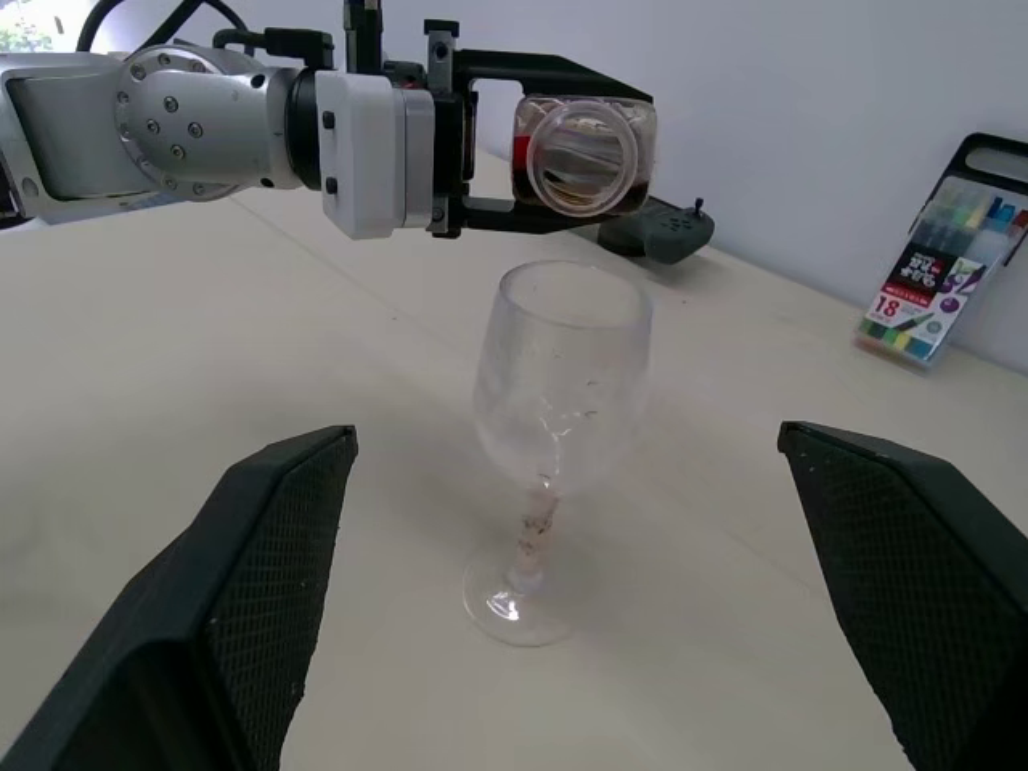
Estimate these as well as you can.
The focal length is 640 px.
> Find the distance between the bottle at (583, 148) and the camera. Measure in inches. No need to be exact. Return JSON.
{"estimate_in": 10}
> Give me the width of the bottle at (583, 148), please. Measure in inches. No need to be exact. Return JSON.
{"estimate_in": 2}
